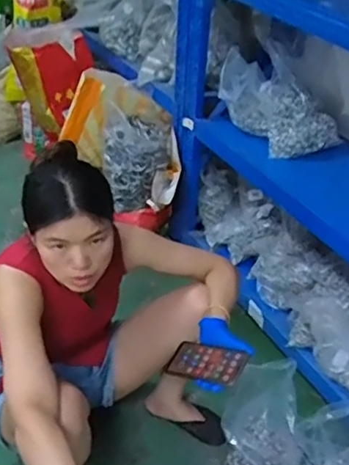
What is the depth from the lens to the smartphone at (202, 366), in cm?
107.8
